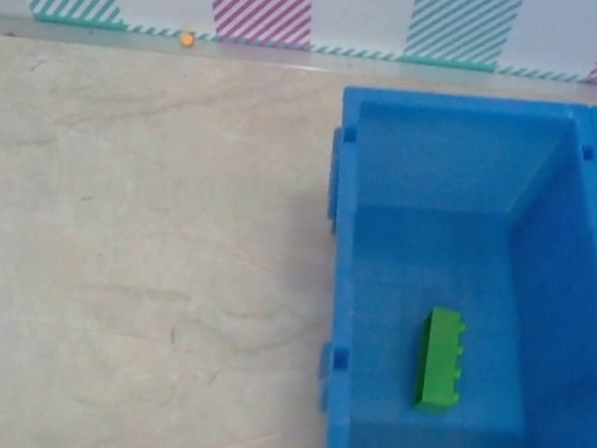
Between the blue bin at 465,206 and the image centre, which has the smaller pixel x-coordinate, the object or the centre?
The centre
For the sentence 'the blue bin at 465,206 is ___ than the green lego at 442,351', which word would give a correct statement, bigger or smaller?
Bigger
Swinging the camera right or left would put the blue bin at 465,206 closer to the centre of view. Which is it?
Right
